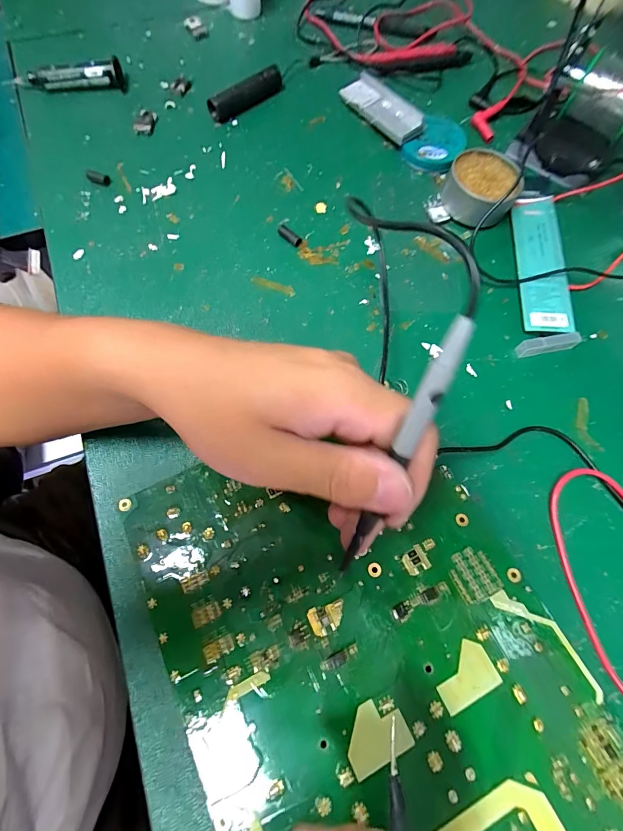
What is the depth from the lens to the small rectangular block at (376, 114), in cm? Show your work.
Edges: (351, 82), (416, 136)
Actual size across the line of sight ≈ 8.5 cm
Size in the image = √((416 - 351)² + (136 - 82)²) = 85 px
Focal length ≈ 370 px
Distance from the camera = focal length · actual size / size in the image = 370 · 8.5 / 85 = 37.0 cm
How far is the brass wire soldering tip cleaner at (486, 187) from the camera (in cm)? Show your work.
Edges: (441, 189), (522, 189)
Actual size across the line of sight ≈ 7.3 cm
Size in the image = 522 - 441 = 81 px
Distance from the camera = focal length · actual size / size in the image = 370 · 7.3 / 81 = 33.3 cm
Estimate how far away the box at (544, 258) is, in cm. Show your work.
Edges: (520, 201), (549, 352)
Actual size across the line of sight ≈ 13.4 cm
Size in the image = √((549 - 520)² + (352 - 201)²) = 154 px
Distance from the camera = focal length · actual size / size in the image = 370 · 13.4 / 154 = 32.2 cm
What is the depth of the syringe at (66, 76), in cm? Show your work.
Edges: (5, 83), (127, 81)
Actual size across the line of sight ≈ 12.5 cm
Size in the image = √((127 - 5)² + (83 - 81)²) = 122 px
Distance from the camera = focal length · actual size / size in the image = 370 · 12.5 / 122 = 37.9 cm
